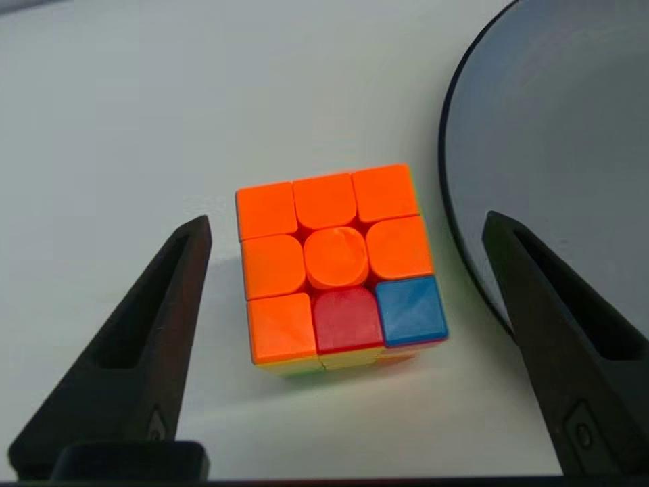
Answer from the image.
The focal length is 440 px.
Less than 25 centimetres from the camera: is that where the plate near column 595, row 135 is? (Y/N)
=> Y
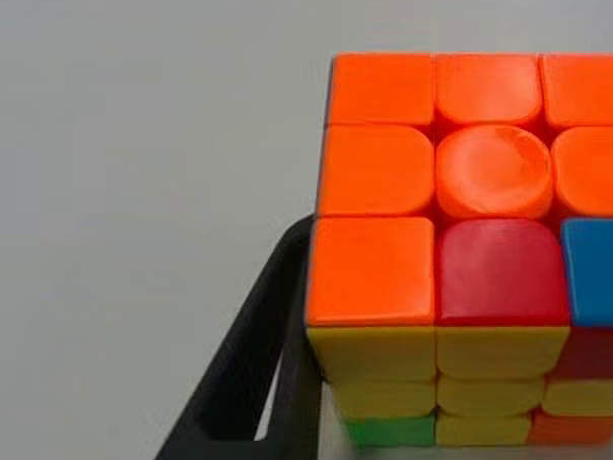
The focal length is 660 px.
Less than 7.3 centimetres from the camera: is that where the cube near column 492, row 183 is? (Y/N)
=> N
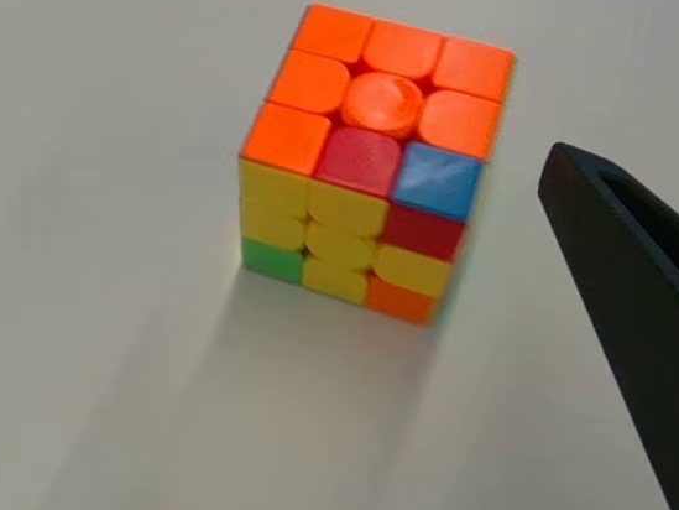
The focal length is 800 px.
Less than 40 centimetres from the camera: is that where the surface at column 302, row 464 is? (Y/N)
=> Y
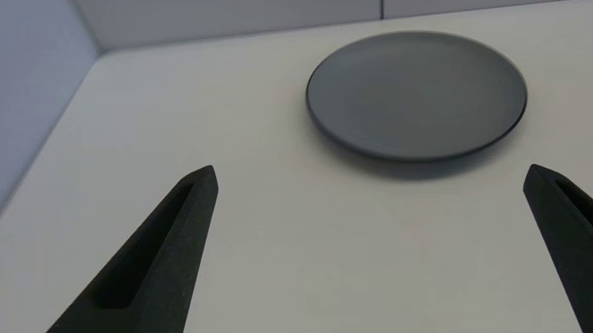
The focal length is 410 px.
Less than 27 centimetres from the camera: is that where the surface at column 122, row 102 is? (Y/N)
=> N
